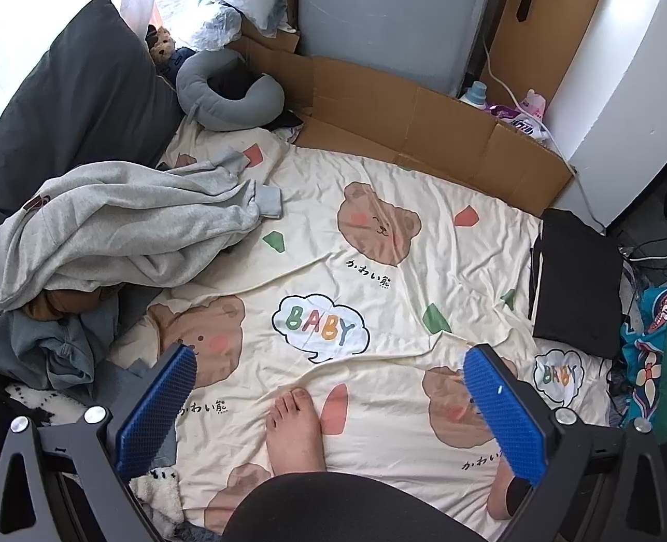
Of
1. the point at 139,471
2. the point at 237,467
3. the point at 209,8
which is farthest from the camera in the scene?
the point at 209,8

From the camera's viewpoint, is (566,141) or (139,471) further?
(566,141)

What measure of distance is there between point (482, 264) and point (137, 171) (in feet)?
2.493

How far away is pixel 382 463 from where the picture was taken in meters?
0.502

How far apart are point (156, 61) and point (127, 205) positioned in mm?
483

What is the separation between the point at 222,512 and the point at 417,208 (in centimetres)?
78.5

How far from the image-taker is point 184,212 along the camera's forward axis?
1.793 ft

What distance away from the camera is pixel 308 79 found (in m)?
0.790

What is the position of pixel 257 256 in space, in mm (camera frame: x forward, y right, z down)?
(668, -161, -29)

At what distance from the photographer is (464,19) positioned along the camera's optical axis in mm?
509

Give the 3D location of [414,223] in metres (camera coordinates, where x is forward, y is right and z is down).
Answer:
(0.725, 0.189, -0.109)

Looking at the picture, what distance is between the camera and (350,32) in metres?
0.639

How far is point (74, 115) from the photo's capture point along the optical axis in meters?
0.445

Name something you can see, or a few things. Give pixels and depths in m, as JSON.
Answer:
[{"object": "crumpled grey sweatshirt", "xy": [123, 230], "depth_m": 0.448}, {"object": "folded black garment", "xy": [579, 282], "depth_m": 0.595}, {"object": "cream bear-print sheet", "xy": [382, 282], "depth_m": 0.656}]

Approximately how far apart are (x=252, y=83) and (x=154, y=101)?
27.8 cm

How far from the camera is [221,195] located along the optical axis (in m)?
0.643

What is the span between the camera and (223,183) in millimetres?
672

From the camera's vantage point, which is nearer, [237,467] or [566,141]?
[237,467]
